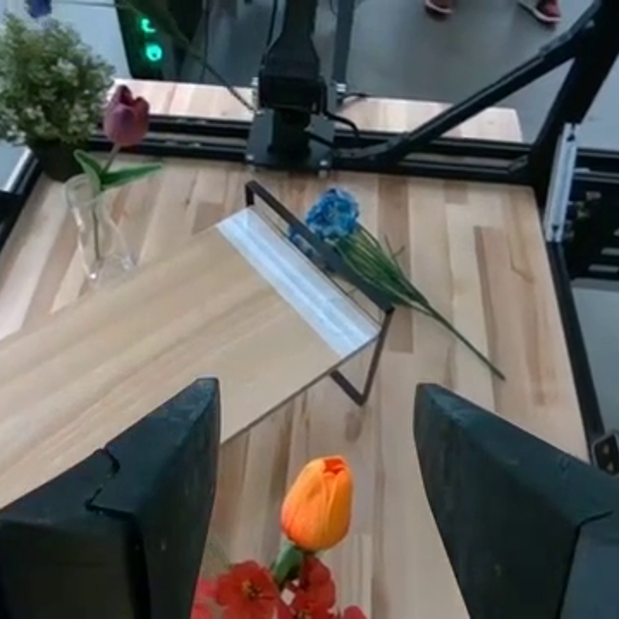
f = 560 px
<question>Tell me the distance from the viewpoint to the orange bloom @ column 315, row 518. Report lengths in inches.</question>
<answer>11.2</answer>
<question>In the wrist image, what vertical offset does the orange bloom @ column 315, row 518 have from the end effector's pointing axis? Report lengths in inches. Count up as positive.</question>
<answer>-5.5</answer>
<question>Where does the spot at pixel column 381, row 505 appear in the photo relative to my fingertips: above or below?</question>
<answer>below</answer>
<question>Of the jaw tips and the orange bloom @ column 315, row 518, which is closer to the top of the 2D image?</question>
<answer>the jaw tips</answer>
